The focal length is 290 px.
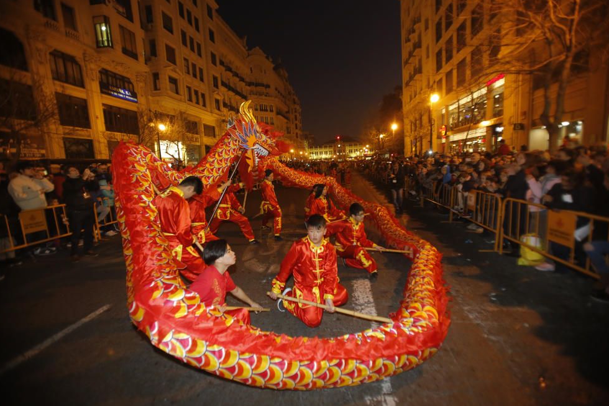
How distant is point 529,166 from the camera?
5.93 meters

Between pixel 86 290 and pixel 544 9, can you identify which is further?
pixel 544 9

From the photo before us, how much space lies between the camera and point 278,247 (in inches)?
251

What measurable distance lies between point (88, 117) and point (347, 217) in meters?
19.4

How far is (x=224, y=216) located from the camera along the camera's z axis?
635cm

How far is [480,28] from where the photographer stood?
16796 millimetres

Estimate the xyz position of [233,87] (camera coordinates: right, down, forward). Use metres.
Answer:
(-9.39, -15.36, 38.58)

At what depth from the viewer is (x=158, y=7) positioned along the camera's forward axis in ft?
77.1

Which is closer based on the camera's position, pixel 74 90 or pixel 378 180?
pixel 74 90

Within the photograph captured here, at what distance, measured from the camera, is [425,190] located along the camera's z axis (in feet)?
37.7

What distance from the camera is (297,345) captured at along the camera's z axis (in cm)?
222

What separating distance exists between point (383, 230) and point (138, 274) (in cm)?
476

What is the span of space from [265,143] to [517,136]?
49.0ft

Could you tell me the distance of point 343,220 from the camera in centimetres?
504

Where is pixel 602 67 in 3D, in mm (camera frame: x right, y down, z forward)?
(10261, -4677, 9933)

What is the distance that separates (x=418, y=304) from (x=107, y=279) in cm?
480

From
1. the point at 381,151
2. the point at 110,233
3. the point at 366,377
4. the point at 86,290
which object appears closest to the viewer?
the point at 366,377

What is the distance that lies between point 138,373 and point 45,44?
64.6 ft

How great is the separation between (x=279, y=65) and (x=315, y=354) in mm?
69785

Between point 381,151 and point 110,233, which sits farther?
point 381,151

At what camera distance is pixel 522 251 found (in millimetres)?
5085

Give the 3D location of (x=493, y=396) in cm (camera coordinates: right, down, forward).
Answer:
(144, 148, 222)

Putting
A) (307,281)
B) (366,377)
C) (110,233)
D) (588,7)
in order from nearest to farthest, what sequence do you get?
(366,377)
(307,281)
(110,233)
(588,7)
